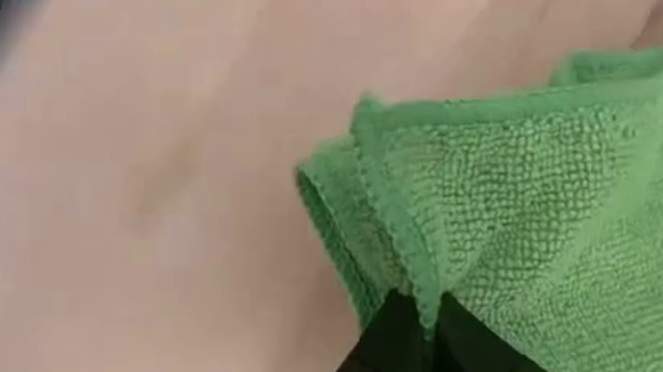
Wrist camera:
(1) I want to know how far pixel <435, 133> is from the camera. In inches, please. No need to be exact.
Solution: 5 inches
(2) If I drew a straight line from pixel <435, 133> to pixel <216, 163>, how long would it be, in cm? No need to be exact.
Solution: 6 centimetres
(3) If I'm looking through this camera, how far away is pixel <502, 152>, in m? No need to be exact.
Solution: 0.13 metres
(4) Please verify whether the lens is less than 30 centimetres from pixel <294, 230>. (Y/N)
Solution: Y
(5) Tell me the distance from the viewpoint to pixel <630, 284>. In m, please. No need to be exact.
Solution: 0.14 metres
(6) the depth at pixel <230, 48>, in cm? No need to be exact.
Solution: 15 centimetres
